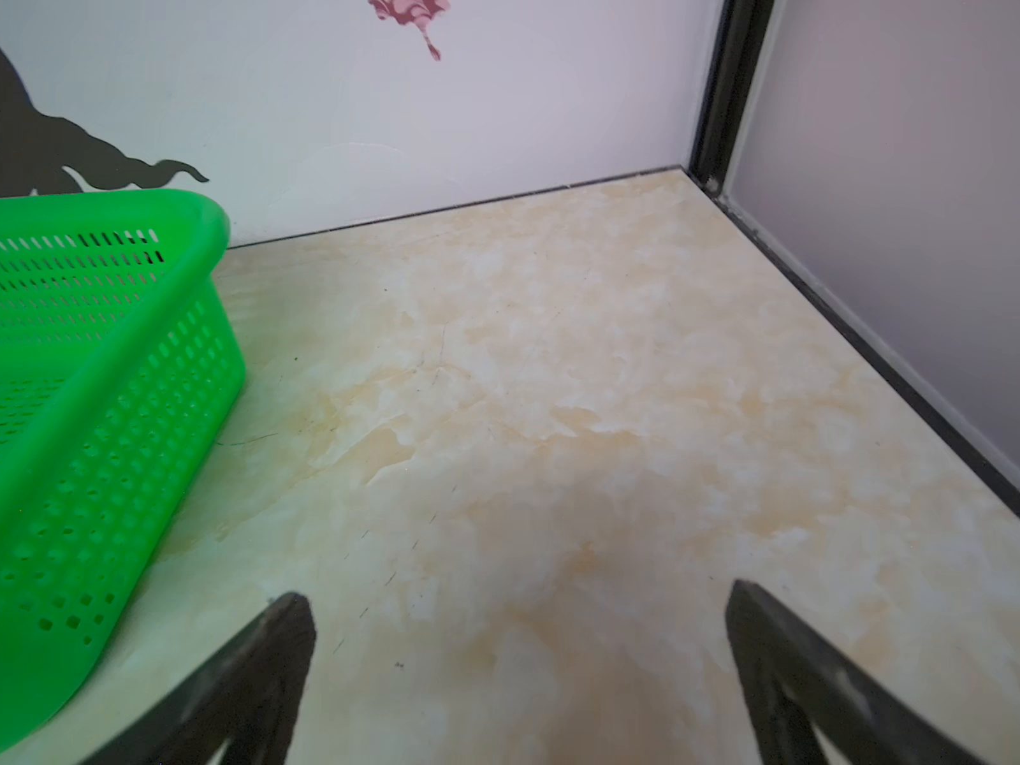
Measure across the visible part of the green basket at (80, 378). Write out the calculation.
Physical span ≈ 23.1 cm
Opposite edges: (82, 194), (82, 681)
Span in pixels = 681 − 194 = 487 px
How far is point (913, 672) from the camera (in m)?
0.162
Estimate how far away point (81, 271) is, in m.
0.255
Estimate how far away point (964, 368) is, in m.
0.269
